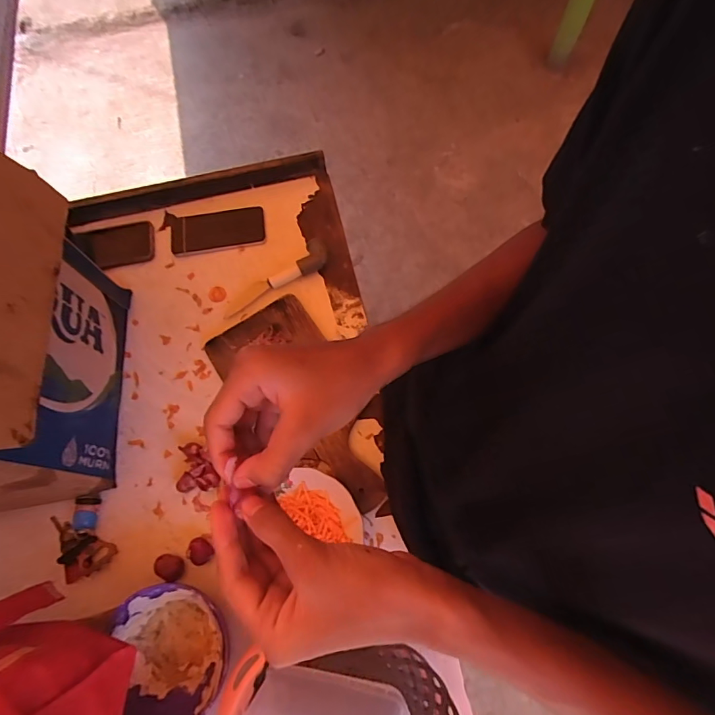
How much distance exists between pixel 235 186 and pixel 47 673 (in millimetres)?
714

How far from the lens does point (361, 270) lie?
1552 millimetres

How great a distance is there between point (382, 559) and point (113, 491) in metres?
0.547

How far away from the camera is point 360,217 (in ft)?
5.256

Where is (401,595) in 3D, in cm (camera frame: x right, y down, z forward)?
(2.3, 12.3, 22.9)

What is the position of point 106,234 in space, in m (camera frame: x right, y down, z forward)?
(-0.445, -0.219, 0.787)

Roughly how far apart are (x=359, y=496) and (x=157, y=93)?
210.2 centimetres

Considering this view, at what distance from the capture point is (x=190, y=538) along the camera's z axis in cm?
61.4

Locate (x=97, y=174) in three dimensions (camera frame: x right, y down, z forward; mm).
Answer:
(-1005, -709, 1717)

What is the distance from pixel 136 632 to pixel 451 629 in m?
0.502

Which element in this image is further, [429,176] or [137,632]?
[429,176]

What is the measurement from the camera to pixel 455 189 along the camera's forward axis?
5.590 feet

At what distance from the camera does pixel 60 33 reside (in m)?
2.040

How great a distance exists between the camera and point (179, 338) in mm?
720

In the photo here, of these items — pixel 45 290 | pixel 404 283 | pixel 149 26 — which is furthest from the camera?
pixel 149 26

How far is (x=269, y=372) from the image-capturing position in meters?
0.260

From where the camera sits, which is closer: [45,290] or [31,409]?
[31,409]

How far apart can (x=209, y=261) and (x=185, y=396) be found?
0.782 feet

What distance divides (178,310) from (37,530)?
375 mm

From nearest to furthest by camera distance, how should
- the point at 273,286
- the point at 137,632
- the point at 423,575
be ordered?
1. the point at 423,575
2. the point at 137,632
3. the point at 273,286

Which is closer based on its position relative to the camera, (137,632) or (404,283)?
(137,632)

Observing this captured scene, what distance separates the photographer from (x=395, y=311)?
1506 millimetres

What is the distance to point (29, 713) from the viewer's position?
37.4 centimetres
